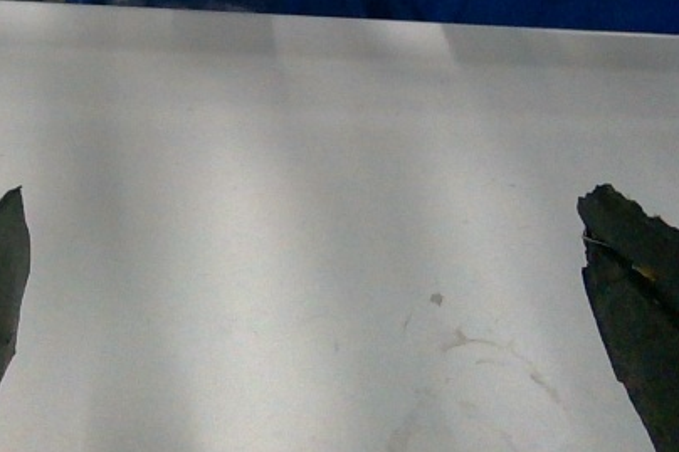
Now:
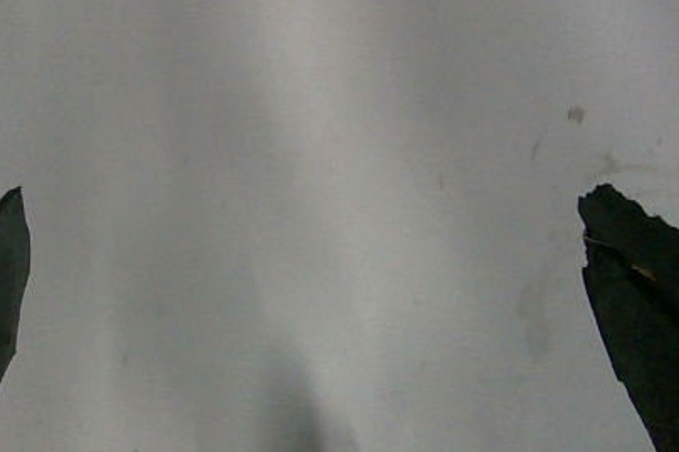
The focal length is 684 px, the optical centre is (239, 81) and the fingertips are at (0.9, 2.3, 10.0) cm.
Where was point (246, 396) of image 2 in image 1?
out of view
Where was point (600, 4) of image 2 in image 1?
[458, 215]
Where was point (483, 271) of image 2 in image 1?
[363, 416]
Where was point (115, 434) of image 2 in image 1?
out of view
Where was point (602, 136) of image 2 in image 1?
[455, 316]
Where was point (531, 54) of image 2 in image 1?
[406, 251]
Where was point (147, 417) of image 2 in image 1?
out of view
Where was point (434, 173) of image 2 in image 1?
[330, 339]
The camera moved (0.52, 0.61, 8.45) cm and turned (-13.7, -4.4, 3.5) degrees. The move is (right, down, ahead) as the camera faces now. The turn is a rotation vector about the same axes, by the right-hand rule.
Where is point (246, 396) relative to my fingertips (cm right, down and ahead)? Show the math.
Same point in image 1: out of view, so can't triangulate
Depth by eye ≈ 17.1 cm
Right of the camera = (x - centre x) × depth / focal length = (246 - 239) × 17.1 / 684 = 0.2 cm
Down from the camera = (y - centre y) × depth / focal length = (396 - 81) × 17.1 / 684 = 7.9 cm
From the fingertips = (right, down, depth) - fingertips = (0.2, 7.9, 17.1) - (0.9, 2.3, 10.0) = (-0.7, 5.6, 7.1) cm
Is that point where the fingertips would close? no
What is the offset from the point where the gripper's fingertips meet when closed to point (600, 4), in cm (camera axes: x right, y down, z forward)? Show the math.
Same point in image 1: (458, 215)
Lens distortion: small
Corrected for the turn = (458, 215) rotated by (13.7, 4.4, -3.5) degrees = (517, 36)
Disparity in x = 517 - 600 = -83 px
Pixels from centre = 517 - 239 = 278 px
Depth = (focal length × move right - pixels from centre × move ahead) / disparity = (684 × 0.52 - 278 × 8.45) / (-83) = (355.68 - 2349.1) / (-83) = -1993.42 / (-83) = 24.0 cm
Right of the camera = (x - centre x) × depth / focal length = (600 - 239) × 24.0 / 684 = 12.7 cm
Down from the camera = (y - centre y) × depth / focal length = (4 - 81) × 24.0 / 684 = -2.7 cm
From the fingertips = (right, down, depth) - fingertips = (12.7, -2.7, 24.0) - (0.9, 2.3, 10.0) = (11.8, -5.0, 14.0) cm
Is that point where the fingertips would close? no
